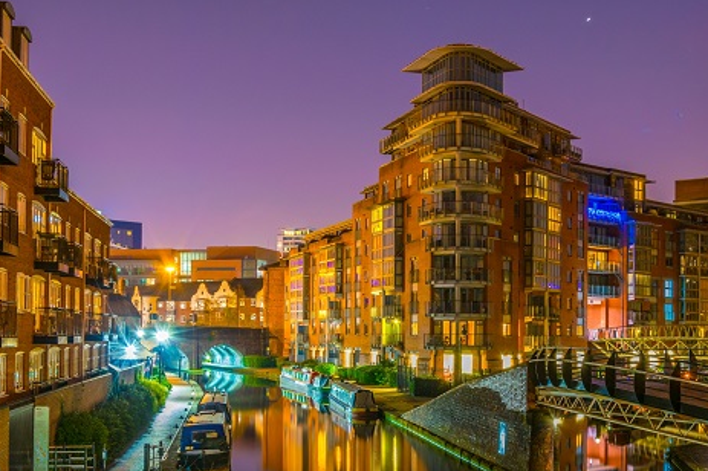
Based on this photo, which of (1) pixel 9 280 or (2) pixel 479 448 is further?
(2) pixel 479 448

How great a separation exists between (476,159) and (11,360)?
47313mm

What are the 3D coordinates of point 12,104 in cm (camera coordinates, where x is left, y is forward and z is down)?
(1138, 3109, -438)

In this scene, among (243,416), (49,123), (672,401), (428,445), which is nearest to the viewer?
(672,401)

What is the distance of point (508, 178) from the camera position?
7489 cm

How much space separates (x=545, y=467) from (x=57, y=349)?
20582 millimetres

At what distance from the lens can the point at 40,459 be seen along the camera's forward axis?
31677mm

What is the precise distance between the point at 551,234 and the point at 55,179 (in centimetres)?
5087

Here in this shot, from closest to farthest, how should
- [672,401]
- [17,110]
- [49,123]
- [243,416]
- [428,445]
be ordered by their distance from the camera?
[672,401], [17,110], [49,123], [428,445], [243,416]

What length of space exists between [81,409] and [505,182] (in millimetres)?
43443

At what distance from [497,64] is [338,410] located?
106 feet

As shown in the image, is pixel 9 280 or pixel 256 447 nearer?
pixel 9 280

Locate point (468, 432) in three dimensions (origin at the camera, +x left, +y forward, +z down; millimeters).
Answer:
(-5342, 41973, 9141)

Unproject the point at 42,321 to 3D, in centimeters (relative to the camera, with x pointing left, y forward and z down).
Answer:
(1185, 3530, 329)

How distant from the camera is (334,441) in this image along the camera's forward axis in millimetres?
53645

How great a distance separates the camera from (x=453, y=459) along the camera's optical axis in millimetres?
42511

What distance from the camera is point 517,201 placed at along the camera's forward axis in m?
76.0

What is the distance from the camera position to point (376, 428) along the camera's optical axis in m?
55.6

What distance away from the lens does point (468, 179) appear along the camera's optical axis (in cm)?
7091

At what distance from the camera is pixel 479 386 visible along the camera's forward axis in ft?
132

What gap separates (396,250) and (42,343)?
1843 inches

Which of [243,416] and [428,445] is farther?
[243,416]

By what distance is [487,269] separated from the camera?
71.4 metres
